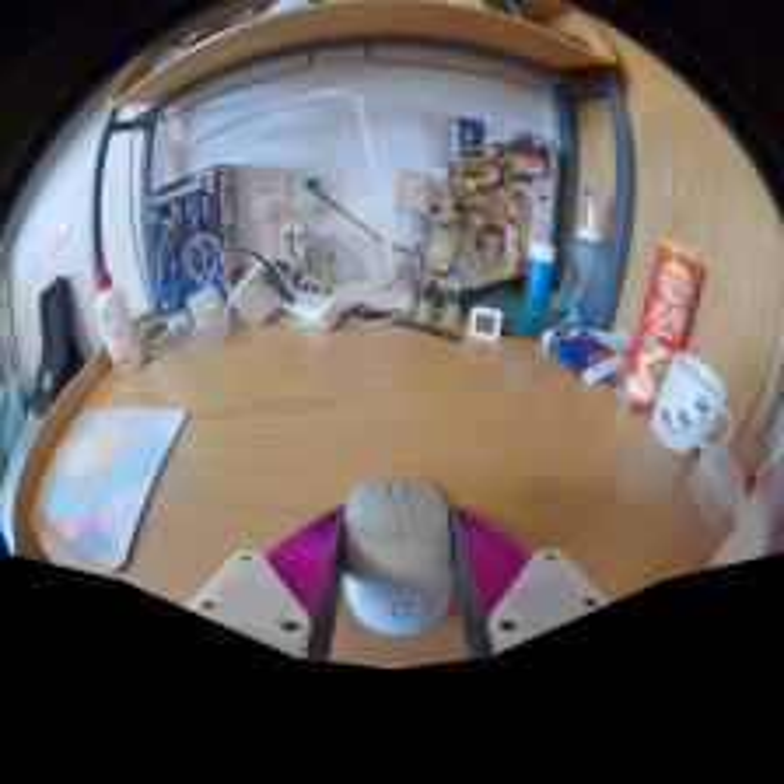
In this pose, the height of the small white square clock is 3.9 cm.
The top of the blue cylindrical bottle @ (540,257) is 13.0 cm above the table.
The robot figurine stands 21.5 cm high.
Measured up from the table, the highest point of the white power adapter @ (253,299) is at 9.4 cm.
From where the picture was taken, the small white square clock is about 41.6 cm away.
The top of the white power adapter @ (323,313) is 4.5 cm above the table.
